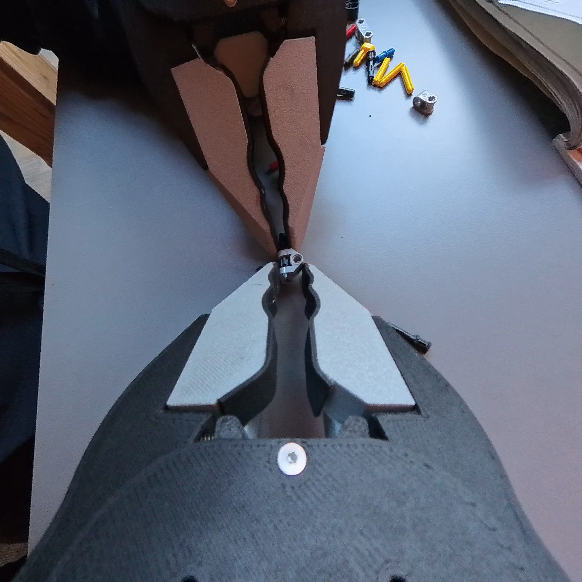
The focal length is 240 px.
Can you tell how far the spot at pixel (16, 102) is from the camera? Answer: Approx. 0.64 m
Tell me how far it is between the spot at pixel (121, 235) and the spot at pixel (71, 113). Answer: Approx. 0.16 m
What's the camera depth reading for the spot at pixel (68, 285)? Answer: Approx. 0.19 m
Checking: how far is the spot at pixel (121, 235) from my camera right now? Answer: Approx. 0.19 m
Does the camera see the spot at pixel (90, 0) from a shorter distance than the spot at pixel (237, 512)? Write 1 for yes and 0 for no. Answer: 0
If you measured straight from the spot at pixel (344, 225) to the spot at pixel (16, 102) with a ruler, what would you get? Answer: Approx. 1.00 m
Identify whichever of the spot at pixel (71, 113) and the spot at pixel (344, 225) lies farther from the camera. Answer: The spot at pixel (71, 113)
